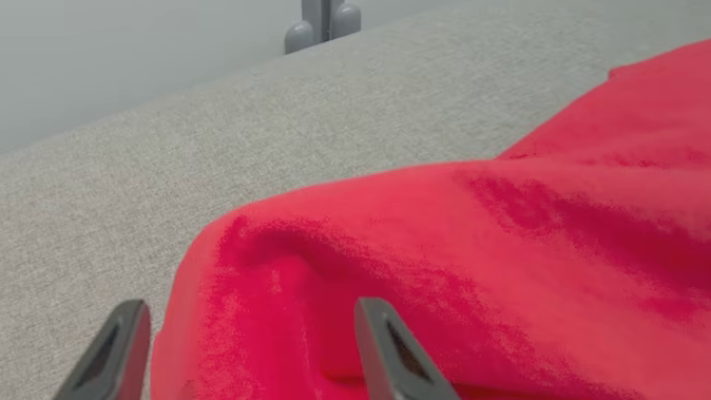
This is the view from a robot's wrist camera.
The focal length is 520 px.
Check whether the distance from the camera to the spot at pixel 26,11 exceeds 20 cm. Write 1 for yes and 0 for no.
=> 1
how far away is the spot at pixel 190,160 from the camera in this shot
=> 28.0 cm
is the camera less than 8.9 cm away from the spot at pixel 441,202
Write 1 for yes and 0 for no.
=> 0
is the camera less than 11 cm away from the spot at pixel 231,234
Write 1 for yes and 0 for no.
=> 0
